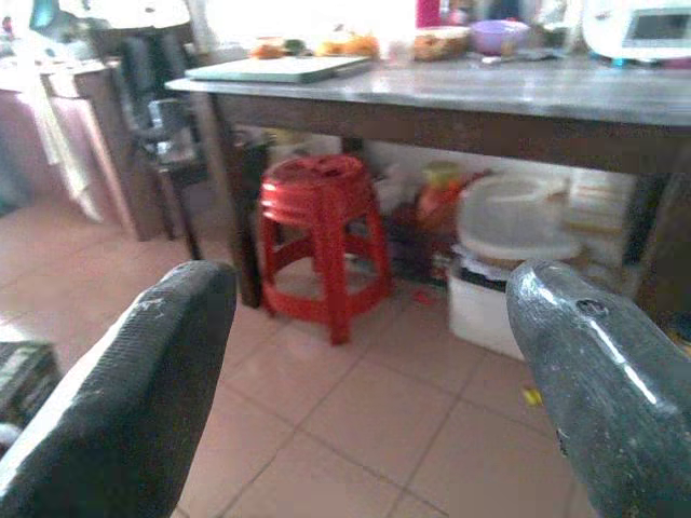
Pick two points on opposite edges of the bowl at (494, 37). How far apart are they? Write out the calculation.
Physical size ≈ 13.3 cm
Edge pixels: (471, 37), (526, 37)
Size in pixels = 526 − 471 = 55 px
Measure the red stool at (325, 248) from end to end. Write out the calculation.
Physical size ≈ 45.5 cm
Edge pixels: (324, 157), (327, 324)
Size in pixels = √((327 − 324)² + (324 − 157)²) = 167 px
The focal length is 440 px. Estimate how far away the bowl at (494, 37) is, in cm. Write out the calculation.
Depth = focal length × physical size ÷ size in pixels = 440 × 13.3 ÷ 55 = 106.4 cm
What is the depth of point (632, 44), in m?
0.851
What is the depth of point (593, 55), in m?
0.977
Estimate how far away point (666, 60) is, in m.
0.823
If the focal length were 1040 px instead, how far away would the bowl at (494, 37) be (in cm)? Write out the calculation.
Depth = focal length × physical size ÷ size in pixels = 1040 × 13.3 ÷ 55 = 251.5 cm
